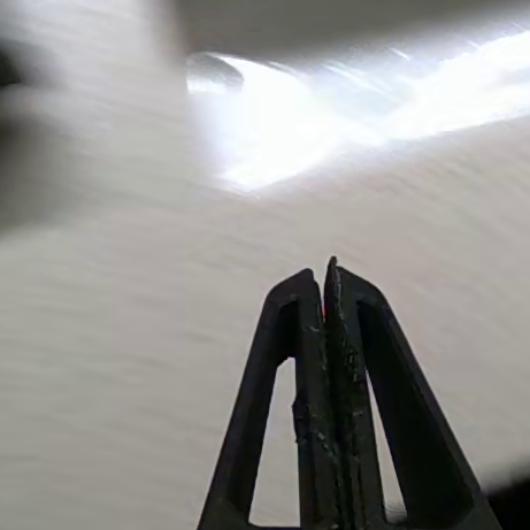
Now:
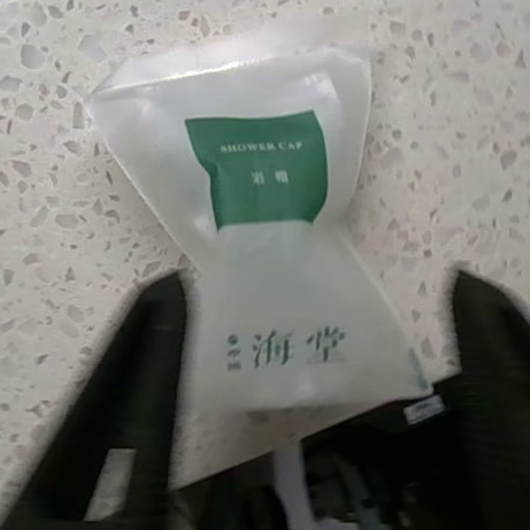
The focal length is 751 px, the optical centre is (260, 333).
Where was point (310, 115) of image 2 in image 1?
out of view
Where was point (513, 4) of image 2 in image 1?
out of view
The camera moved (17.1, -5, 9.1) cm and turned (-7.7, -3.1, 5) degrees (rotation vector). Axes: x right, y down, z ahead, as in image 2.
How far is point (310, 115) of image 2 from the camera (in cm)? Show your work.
In image 1: out of view, so can't triangulate
Depth ≈ 16.3 cm
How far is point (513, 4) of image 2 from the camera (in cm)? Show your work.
In image 1: out of view, so can't triangulate
Depth ≈ 18.2 cm
